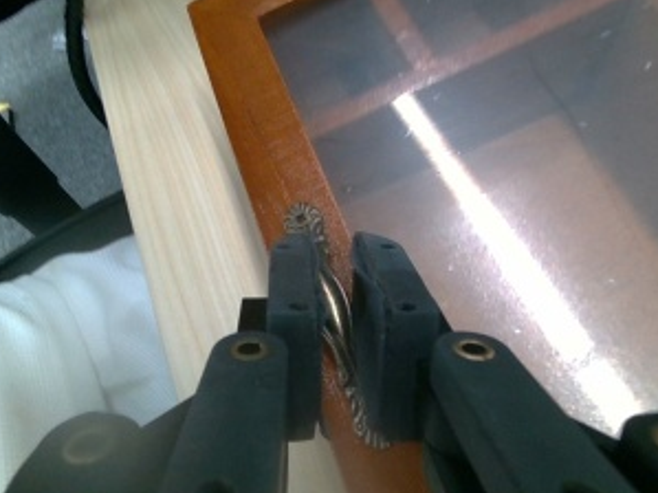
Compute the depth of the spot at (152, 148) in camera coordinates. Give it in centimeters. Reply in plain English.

It's 23.8 cm away.

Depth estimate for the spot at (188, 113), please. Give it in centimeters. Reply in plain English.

Maybe 24.0 cm.

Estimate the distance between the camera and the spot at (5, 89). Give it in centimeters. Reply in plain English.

Approximately 145.7 cm.

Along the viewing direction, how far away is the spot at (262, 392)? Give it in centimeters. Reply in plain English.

6.2 cm, roughly.

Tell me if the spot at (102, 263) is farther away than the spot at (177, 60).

Yes.

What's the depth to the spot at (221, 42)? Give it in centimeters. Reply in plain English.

About 18.5 cm from the camera.

